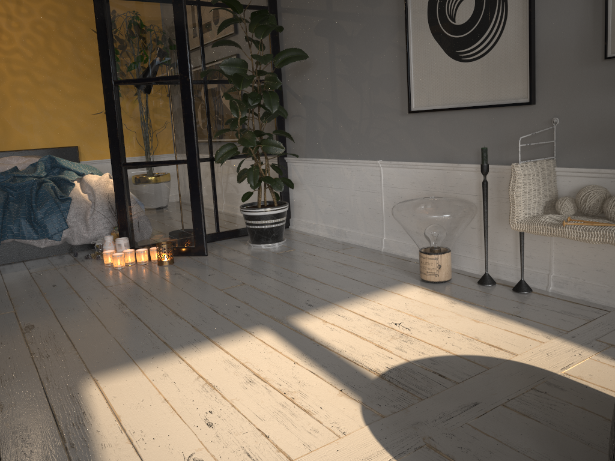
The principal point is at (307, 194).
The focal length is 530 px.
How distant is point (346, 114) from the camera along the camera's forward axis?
3687mm

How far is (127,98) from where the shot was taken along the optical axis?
3579mm

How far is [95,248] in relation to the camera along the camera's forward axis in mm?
4131

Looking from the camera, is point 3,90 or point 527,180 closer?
point 527,180

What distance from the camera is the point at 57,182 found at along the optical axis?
13.7 ft

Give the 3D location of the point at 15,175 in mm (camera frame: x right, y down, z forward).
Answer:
(-2250, -144, 4092)

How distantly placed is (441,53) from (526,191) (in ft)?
3.25

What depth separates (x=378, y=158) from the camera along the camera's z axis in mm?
3461

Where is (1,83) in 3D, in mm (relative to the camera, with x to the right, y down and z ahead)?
(-3190, -1158, 5539)

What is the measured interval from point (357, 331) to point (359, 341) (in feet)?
0.34

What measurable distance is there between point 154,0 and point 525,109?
2.39m

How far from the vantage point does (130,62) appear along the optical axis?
139 inches

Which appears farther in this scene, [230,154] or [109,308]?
[230,154]

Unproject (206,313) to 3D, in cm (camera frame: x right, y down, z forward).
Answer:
(-48, 57, 253)

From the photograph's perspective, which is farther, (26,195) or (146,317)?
(26,195)

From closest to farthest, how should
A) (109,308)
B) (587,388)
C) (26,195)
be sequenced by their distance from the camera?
1. (587,388)
2. (109,308)
3. (26,195)

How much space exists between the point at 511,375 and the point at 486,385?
0.12 meters

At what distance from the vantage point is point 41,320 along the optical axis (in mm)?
2568

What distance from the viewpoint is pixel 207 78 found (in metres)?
3.99

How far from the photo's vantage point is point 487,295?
8.29ft

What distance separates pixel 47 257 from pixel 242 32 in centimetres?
224

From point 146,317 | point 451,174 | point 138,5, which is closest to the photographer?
point 146,317

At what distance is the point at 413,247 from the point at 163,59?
2.02 m
